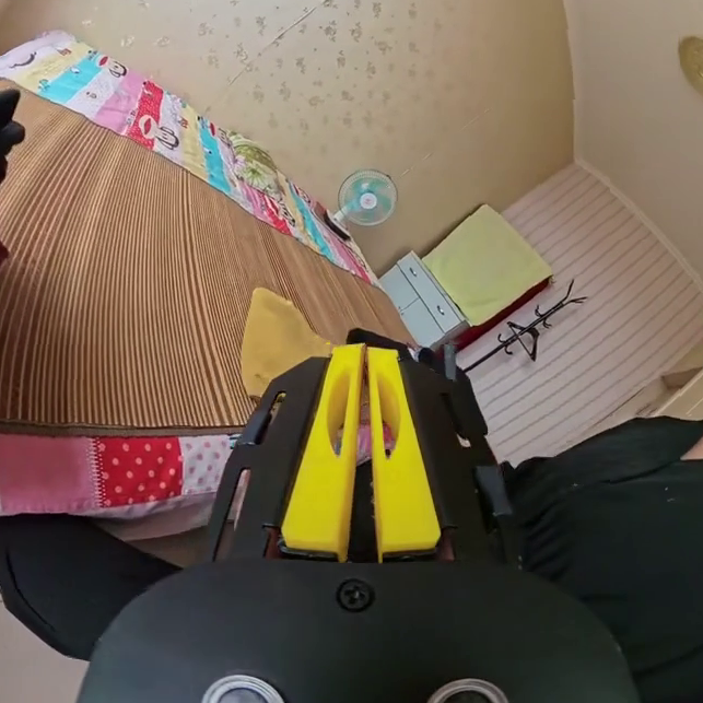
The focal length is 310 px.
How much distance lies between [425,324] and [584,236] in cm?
278.0

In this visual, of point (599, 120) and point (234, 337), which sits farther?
point (599, 120)

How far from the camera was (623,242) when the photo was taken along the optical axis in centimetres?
321.0

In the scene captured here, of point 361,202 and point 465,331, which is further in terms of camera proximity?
point 465,331

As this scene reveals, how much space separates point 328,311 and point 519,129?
373.1cm

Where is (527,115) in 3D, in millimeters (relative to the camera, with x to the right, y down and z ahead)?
(2147, -2985, 2783)

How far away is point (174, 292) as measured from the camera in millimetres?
767

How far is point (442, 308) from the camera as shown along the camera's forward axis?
12.754 feet

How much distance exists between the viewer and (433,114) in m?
2.561

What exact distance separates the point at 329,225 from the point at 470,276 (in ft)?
7.118

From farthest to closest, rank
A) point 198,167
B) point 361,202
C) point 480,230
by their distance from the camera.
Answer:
point 480,230, point 361,202, point 198,167

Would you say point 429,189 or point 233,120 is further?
point 429,189

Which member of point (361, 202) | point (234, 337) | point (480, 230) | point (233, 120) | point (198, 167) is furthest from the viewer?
point (480, 230)

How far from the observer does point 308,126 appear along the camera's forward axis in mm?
2295

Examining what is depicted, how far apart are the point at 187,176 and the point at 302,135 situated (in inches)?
64.39

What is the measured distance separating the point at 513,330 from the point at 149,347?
4.207m

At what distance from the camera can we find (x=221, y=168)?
1566 millimetres

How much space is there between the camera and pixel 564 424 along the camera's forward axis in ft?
11.312

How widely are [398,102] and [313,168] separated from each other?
1060mm

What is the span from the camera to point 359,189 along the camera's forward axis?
2.667 metres

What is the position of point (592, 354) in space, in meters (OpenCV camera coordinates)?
(3.207, 0.032, 3.345)

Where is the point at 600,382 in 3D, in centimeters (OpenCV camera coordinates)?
(329.3, 39.6, 324.2)

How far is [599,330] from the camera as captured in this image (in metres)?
3.319
